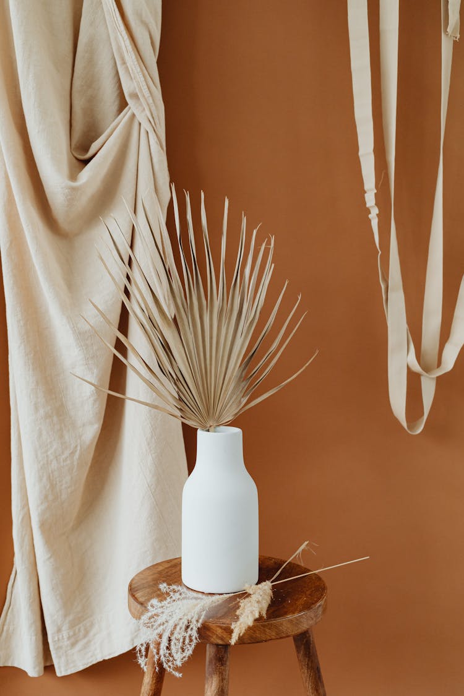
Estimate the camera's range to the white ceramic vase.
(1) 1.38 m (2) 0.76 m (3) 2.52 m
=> 1
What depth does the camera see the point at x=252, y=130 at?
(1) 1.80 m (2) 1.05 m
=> 1
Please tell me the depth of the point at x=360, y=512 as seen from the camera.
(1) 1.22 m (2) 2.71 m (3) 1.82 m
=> 3
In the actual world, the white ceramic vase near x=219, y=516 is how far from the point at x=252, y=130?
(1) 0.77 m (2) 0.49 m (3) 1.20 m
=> 1
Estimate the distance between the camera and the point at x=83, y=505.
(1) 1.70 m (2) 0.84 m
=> 1
